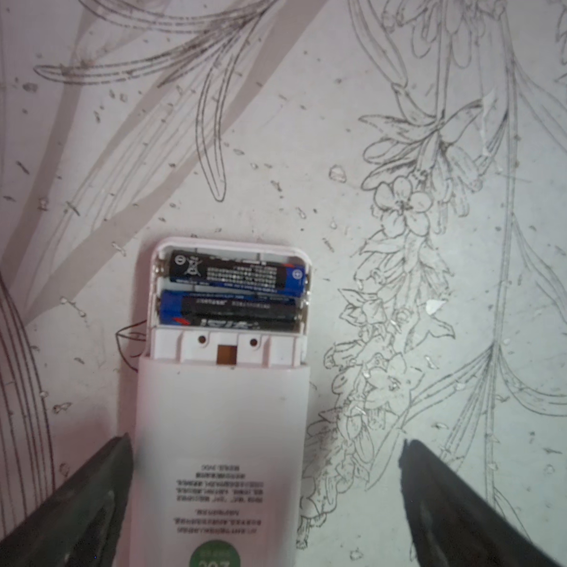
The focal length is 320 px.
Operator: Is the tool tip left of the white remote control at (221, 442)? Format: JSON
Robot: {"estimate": false}
